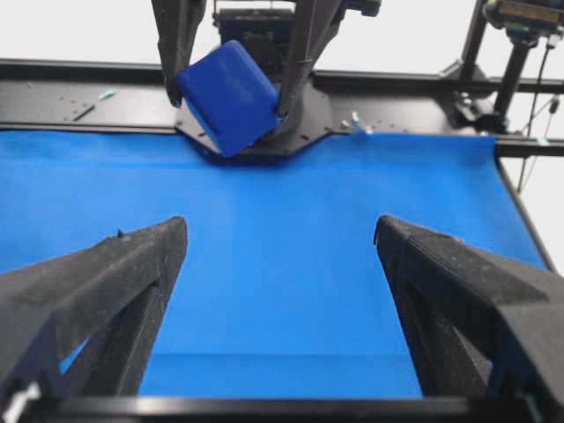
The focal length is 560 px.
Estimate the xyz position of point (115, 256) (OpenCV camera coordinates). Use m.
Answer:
(-0.034, 0.011, 0.122)

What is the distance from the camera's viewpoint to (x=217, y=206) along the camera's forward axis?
2.056 feet

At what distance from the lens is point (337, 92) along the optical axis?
846 mm

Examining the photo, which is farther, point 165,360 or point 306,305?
point 306,305

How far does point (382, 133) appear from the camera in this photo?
2.357 feet

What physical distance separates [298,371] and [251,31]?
0.40m

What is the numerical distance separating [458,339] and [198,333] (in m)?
0.39

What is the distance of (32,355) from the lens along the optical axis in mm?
89

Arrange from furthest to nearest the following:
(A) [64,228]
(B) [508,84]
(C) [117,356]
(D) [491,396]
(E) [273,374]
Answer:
(B) [508,84] → (A) [64,228] → (E) [273,374] → (C) [117,356] → (D) [491,396]

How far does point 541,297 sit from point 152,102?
2.477 feet

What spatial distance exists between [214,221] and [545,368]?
0.54 metres

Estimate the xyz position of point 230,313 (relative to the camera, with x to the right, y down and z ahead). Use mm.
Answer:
(-39, 96, 514)

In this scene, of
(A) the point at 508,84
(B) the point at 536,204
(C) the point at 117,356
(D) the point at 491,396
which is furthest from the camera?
(A) the point at 508,84

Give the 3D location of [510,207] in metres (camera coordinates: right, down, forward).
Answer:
(0.277, -0.001, 0.652)

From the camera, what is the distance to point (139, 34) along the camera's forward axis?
3.211ft

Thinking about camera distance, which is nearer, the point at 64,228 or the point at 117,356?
the point at 117,356

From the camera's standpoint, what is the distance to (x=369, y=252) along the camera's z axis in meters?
0.58

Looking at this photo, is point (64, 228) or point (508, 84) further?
point (508, 84)

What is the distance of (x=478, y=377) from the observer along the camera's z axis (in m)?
0.12

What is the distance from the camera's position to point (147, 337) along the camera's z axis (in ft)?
0.45

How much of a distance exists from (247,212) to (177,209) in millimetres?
77

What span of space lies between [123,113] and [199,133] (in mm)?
141

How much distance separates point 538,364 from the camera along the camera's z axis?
0.273 feet
